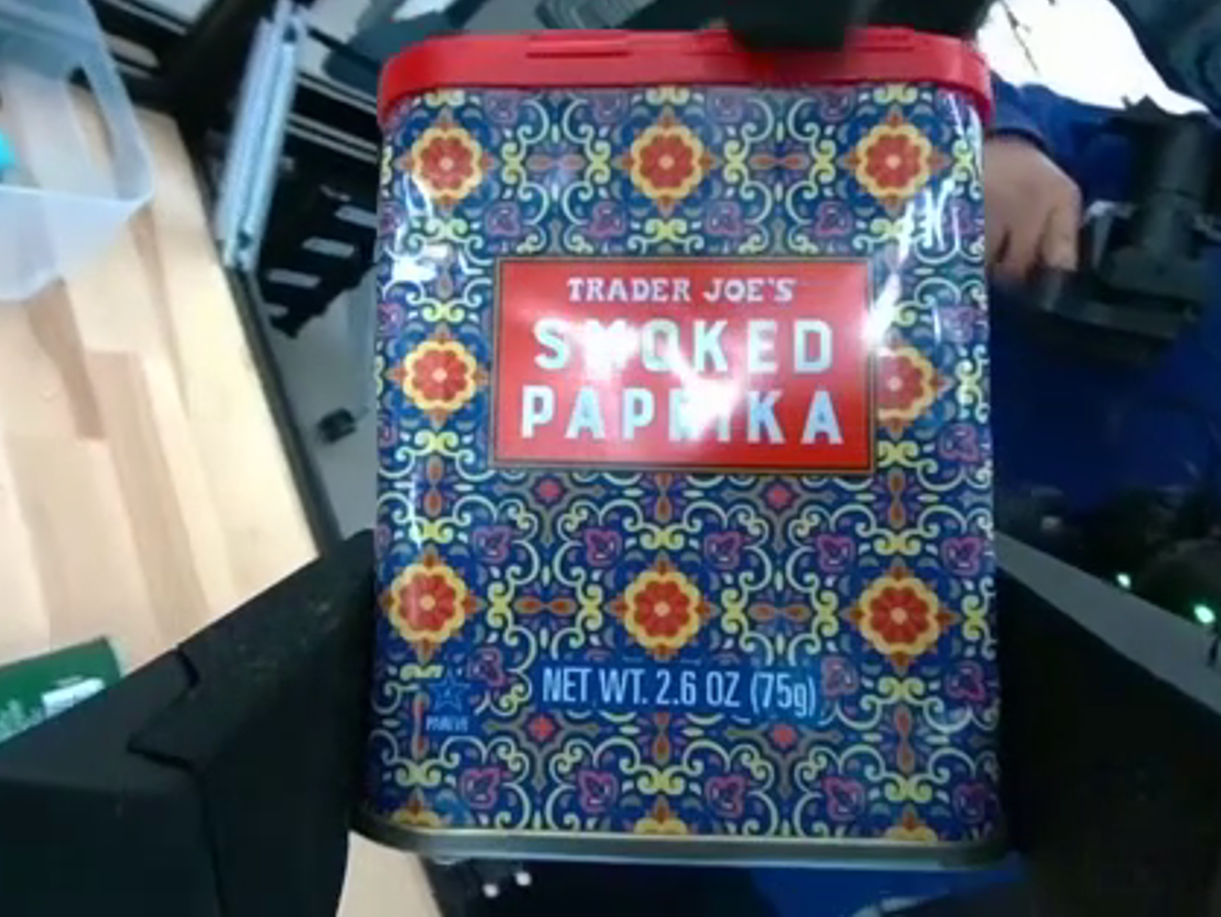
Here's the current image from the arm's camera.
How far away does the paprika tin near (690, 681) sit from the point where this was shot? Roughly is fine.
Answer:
9 cm
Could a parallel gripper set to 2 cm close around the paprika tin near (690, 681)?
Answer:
no
